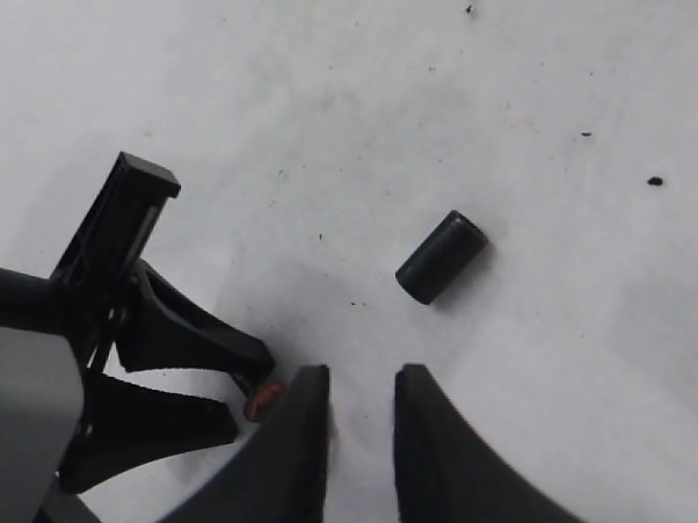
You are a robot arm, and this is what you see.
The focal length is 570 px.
**What's the depth of the spot at <438, 153> in this frame (centimeters)? Round it. Leave out the unit.**
22

**What's the depth of the spot at <113, 126> in this frame (centimeters)? Round it. Leave out the unit.**
34

**What's the depth of the spot at <662, 499> in this frame (centimeters)? Round it. Leave out the unit.**
17

**What's the depth of the spot at <81, 193> in this frame (centimeters)? Round it. Leave out the unit.**
35

